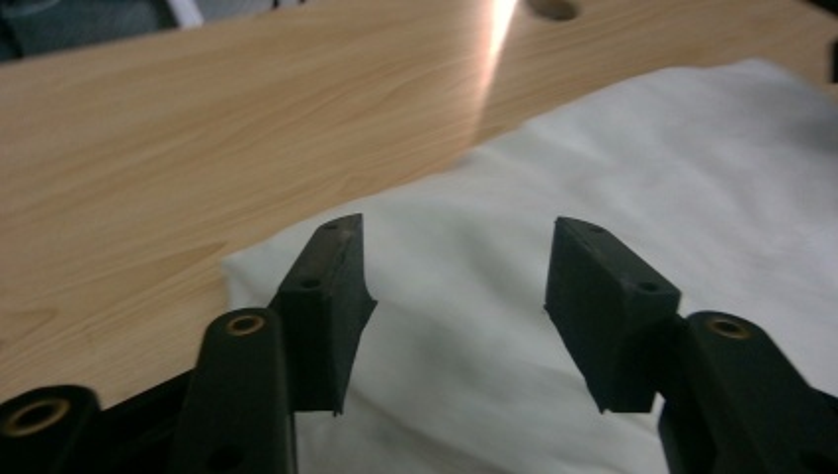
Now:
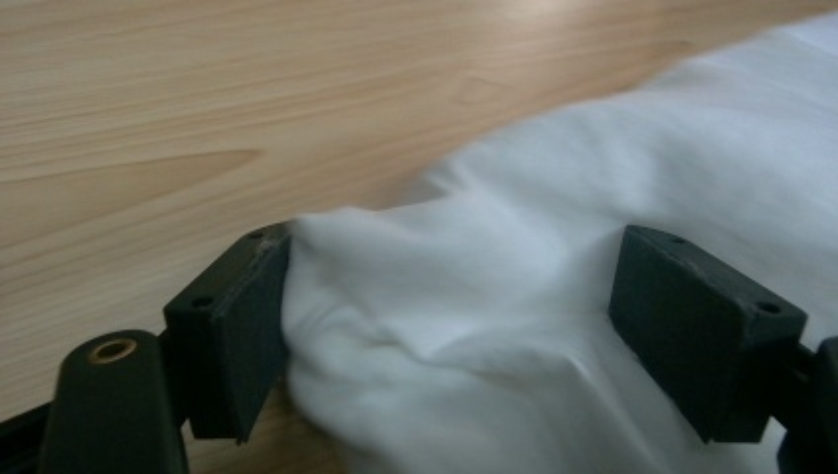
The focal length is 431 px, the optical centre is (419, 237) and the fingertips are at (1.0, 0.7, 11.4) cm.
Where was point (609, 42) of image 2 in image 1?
[447, 136]
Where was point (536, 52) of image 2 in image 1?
[395, 152]
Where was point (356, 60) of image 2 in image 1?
[280, 179]
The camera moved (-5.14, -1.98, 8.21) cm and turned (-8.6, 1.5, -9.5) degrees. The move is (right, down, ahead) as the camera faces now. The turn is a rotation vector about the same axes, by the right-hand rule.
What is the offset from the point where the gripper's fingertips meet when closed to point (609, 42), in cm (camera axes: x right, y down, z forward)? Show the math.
Same point in image 1: (447, 136)
Lens distortion: small
Corrected for the turn = (447, 136) rotated by (8.6, -1.5, 9.5) degrees = (459, 71)
Shift in x = 459 - 609 = -150 px
Pixels from centre = 459 - 419 = 40 px
Depth = (focal length * move right - pixels from centre * move ahead) / shift = (431 * (-5.14) - 40 * 8.21) / (-150) = (-2215.34 - 328.4) / (-150) = -2543.74 / (-150) = 17.0 cm
Right of the camera: about 7.6 cm
Down from the camera: about -7.8 cm
From the fingertips = (right, down, depth) - fingertips = (7.6, -7.8, 17.0) - (1.0, 0.7, 11.4) = (6.6, -8.5, 5.6) cm
Would closing now pinch that exact spot? no
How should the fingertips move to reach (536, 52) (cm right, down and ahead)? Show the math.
Same point in image 1: (395, 152)
Lens distortion: small
Corrected for the turn = (395, 152) rotated by (8.6, -1.5, 9.5) degrees = (403, 78)
Shift in x = 403 - 536 = -133 px
Pixels from centre = 403 - 419 = -16 px
Depth = (focal length * move right - pixels from centre * move ahead) / shift = (431 * (-5.14) - (-16) * 8.21) / (-133) = (-2215.34 - (-131.36)) / (-133) = -2083.98 / (-133) = 15.7 cm
Right of the camera = (x - centre x) * depth / focal length = (536 - 419) * 15.7 / 431 = 4.3 cm
Down from the camera = (y - centre y) * depth / focal length = (52 - 237) * 15.7 / 431 = -6.7 cm
From the fingertips = (right, down, depth) - fingertips = (4.3, -6.7, 15.7) - (1.0, 0.7, 11.4) = (3.3, -7.4, 4.3) cm
Would closing now pinch that exact spot? no
